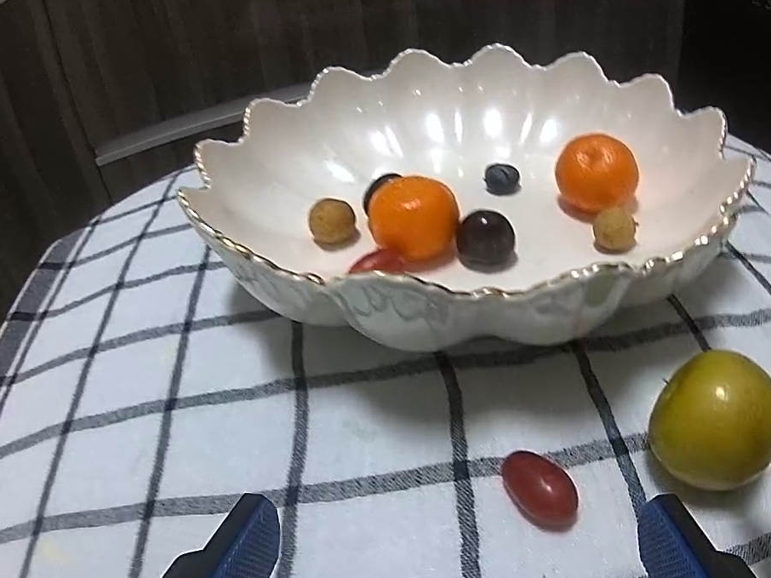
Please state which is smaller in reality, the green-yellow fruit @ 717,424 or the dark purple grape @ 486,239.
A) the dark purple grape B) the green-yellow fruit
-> A
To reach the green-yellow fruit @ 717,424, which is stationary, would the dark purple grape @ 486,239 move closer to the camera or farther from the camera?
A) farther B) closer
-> B
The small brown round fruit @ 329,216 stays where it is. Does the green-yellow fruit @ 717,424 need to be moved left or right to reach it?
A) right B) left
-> B
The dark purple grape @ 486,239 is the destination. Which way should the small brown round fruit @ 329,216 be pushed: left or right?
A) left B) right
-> B
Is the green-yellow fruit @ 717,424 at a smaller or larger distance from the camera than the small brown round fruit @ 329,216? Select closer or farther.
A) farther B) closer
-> B
